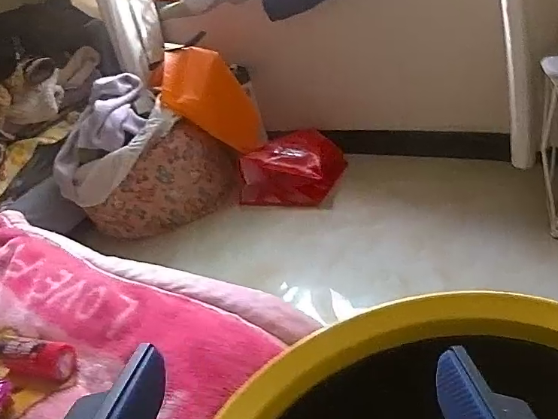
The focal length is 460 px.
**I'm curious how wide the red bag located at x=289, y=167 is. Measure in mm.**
369 millimetres

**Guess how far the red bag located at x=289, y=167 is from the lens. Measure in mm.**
1488 millimetres

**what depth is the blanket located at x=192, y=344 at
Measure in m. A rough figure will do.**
0.33 metres

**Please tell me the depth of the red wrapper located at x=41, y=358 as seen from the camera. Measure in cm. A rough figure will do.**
34 centimetres

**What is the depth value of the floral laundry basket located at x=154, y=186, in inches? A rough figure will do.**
58 inches

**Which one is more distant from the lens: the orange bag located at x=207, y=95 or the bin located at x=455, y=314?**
the orange bag

